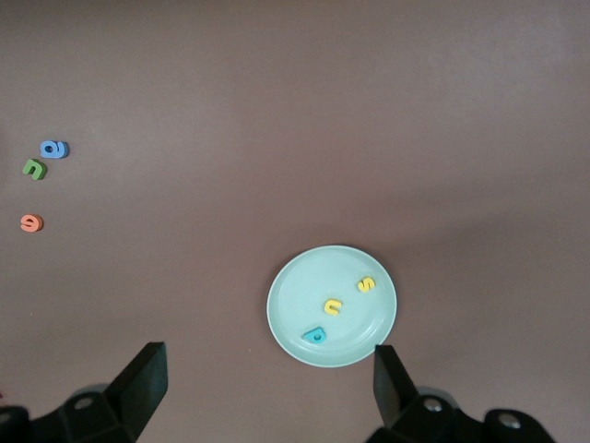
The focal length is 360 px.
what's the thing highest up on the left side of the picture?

it's a small blue piece that looks like a toy letter.

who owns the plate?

can't tell from the photo

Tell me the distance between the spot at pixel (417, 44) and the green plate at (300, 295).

0.400 metres

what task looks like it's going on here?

probably sorting toy letters onto a plate

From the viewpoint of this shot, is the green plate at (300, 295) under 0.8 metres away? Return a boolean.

true

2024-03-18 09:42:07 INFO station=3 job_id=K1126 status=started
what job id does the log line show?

it's K1126

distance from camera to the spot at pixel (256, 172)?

0.520 metres

